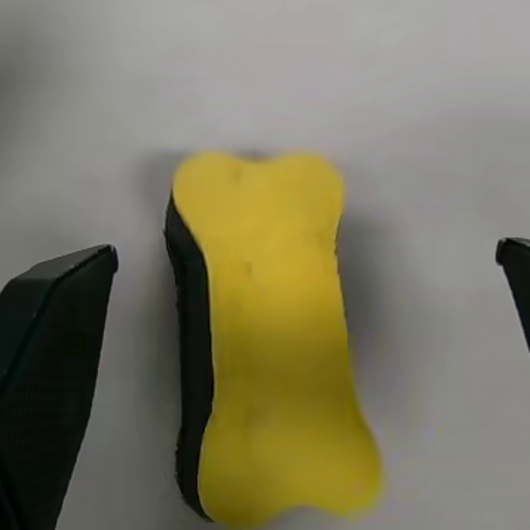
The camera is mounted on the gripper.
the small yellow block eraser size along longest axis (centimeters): 6.5
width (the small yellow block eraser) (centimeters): 3.1
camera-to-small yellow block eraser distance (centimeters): 10.7
